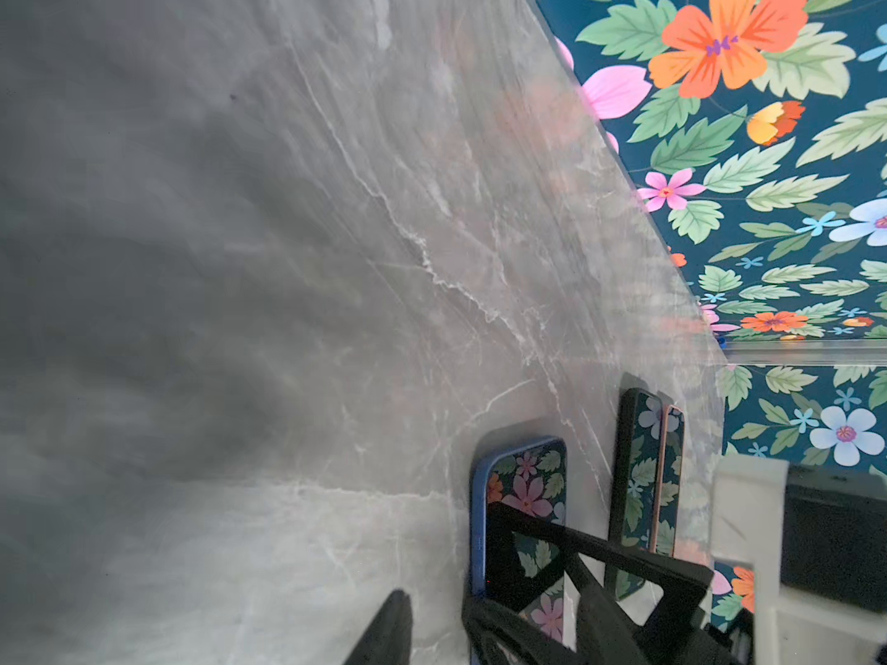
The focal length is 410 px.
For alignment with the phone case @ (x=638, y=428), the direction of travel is right.
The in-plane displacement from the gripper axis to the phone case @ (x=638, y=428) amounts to 11.3 centimeters right and 9.1 centimeters down.
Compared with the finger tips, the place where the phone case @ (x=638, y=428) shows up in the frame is higher.
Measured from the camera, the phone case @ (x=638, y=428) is 32.1 centimeters away.
